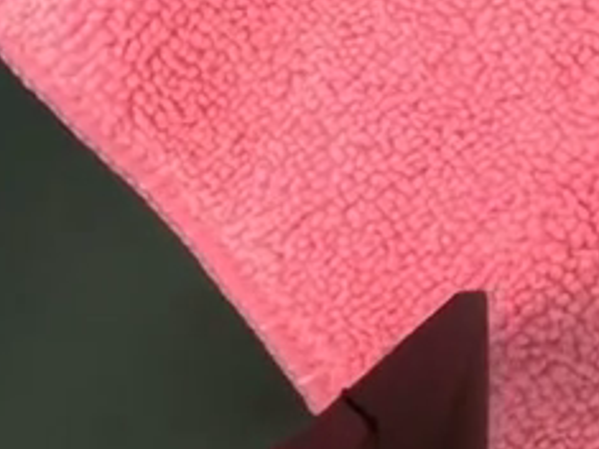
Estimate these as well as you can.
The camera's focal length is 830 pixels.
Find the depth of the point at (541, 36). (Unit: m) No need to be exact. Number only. 0.12
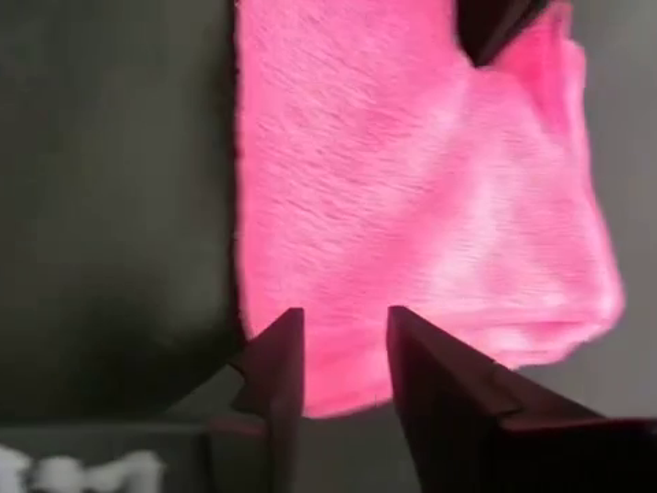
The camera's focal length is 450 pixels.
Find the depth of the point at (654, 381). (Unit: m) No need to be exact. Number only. 0.22
